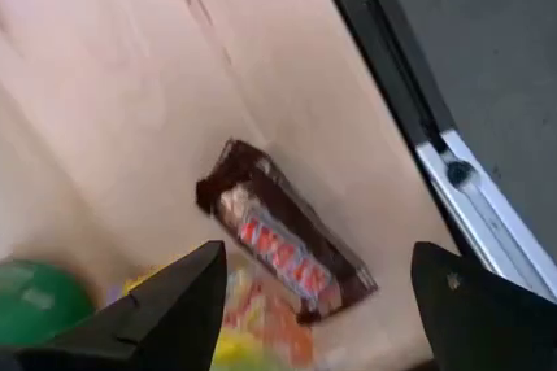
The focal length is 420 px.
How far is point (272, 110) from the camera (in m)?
0.180
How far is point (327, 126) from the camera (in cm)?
18.3
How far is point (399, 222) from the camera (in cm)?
19.7
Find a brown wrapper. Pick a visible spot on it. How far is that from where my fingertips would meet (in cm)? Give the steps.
Where the fingertips would meet: pixel (324, 263), depth ≈ 11.0 cm
Brown wrapper: pixel (247, 195), depth ≈ 18.0 cm
Forward = object depth - fingertip depth = 18.0 - 11.0 = 7.0 cm
Right of the fingertips ≈ -2.6 cm
Down from the fingertips ≈ -1.7 cm
Distance = √(forward² + right² + down²) = √(7.0² + (-2.6)² + (-1.7)²) = 7.7 cm
